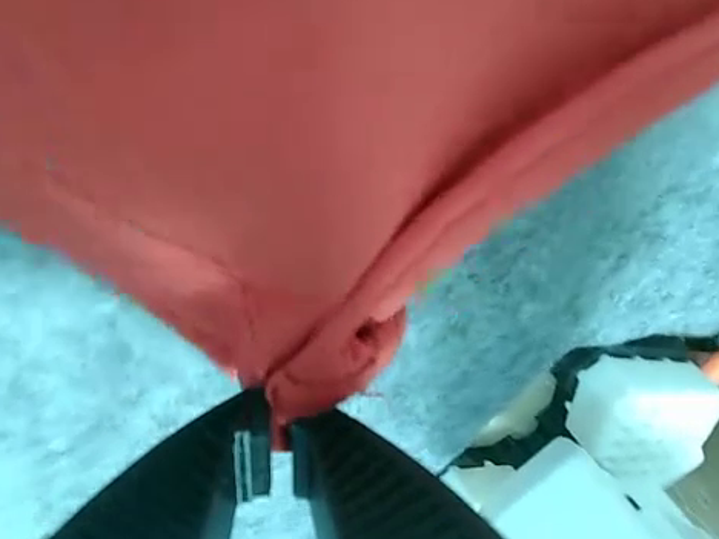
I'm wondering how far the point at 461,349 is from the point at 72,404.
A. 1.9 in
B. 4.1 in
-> B
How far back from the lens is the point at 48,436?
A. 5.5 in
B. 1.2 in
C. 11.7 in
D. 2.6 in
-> A
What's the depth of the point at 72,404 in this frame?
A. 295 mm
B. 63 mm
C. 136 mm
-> C
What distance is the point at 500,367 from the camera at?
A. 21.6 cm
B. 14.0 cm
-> A
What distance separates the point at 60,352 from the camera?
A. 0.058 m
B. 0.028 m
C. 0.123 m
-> C
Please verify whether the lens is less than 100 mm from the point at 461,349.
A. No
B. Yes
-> A
